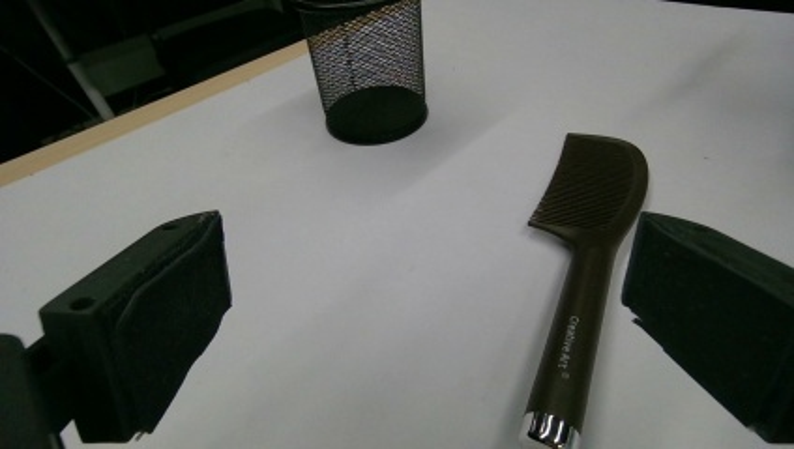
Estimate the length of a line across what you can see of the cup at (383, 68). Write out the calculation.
Actual size ≈ 7.7 cm
Edge pixels: (314, 74), (423, 66)
Apparent size = √((423 - 314)² + (74 - 66)²) = 109 px
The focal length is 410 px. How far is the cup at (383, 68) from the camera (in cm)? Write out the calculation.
Distance from the camera = focal length · actual size / apparent size = 410 · 7.7 / 109 = 29.0 cm
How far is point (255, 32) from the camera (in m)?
1.165
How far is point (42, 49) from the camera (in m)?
1.322
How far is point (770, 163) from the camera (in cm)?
24.8
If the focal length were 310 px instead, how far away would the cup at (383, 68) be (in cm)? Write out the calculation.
Distance from the camera = focal length · actual size / apparent size = 310 · 7.7 / 109 = 21.9 cm
